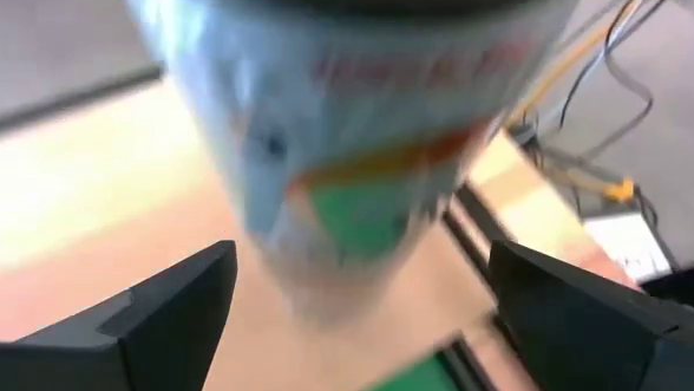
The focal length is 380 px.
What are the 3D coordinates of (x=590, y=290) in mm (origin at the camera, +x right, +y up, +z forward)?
(47, -18, 74)

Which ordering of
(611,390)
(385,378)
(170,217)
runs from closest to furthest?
(611,390)
(385,378)
(170,217)

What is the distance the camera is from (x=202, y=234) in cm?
33.0

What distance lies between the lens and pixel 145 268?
0.314 m

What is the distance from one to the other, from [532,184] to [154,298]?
367 millimetres

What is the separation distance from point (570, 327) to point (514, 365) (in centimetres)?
25.4

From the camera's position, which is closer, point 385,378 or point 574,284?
point 574,284

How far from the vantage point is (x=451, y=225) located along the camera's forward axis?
343mm

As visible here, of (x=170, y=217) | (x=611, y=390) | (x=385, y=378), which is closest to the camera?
(x=611, y=390)

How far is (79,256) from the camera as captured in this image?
1.025 feet

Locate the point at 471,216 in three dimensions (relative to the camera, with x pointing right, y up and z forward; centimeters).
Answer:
(11.0, -1.9, 34.2)

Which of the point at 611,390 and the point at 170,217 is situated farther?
the point at 170,217

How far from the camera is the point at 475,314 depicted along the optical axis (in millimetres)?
311

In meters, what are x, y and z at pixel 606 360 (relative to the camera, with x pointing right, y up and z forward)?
(0.046, -0.030, 0.069)

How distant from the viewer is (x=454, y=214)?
1.130 ft

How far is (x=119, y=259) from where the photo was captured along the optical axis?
1.034 feet

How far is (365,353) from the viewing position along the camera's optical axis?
0.296m

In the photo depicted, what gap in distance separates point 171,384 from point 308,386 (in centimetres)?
23.5

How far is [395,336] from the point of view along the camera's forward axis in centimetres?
30.3

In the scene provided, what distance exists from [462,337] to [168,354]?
0.273 metres

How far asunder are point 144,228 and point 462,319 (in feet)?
0.911

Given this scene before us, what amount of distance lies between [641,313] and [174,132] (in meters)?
0.387

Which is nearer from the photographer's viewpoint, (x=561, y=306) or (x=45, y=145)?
(x=561, y=306)
